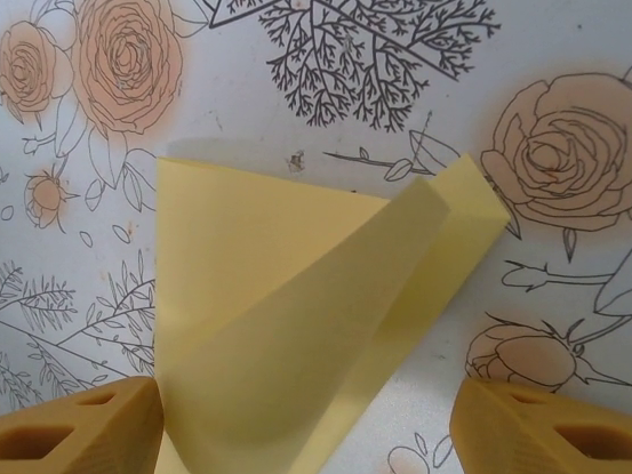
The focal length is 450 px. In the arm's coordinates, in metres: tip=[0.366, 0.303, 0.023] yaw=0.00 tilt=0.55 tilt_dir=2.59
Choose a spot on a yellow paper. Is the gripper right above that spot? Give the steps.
Yellow paper: pixel (301, 291)
Going straight down, the gripper lands at: (329, 382)
Gap right in the image ≈ -0.007 m
Gap up in the image ≈ 0.020 m
Image right, in the arm's axes = (cos(yaw), sin(yaw)) = (cos(0.00), sin(0.00)) = (1.000, 0.000)
Image up, in the arm's axes = (-sin(yaw), cos(yaw)) = (0.000, 1.000)
Move = gap right × image right + gap up × image up = -0.007 × (1.000, 0.000) + 0.020 × (0.000, 1.000) = (-0.007, 0.020) m
New position = tip + move = (0.366, 0.303) + (-0.007, 0.020) = (0.359, 0.323) m
Length of the move = √((-0.007)² + 0.020²) = 0.021 m
Lined up (within 0.02 m)? 0.021 ≥ 0.02, so no
